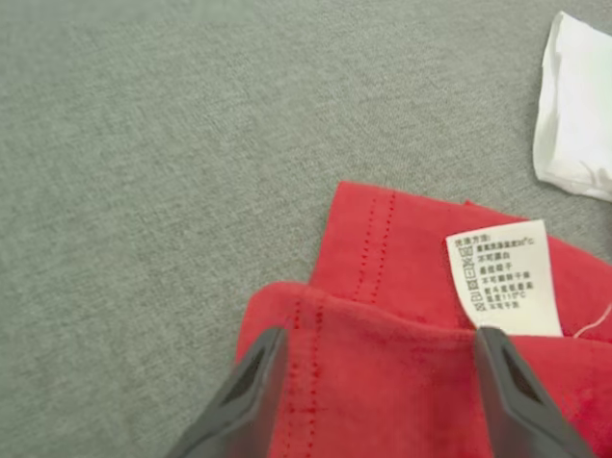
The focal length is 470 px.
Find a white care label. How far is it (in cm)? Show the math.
Location: (498, 254)
Endpoints: (457, 291), (551, 277)
Apparent size = sqrt((551 - 457)^2 + (291 - 277)^2) = 95 px
Real size ≈ 2.4 cm
Depth = focal length * real size / apparent size = 470 * 2.4 / 95 = 11.9 cm
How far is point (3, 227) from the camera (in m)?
0.114
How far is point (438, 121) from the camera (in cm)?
16.6
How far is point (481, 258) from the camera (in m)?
0.115
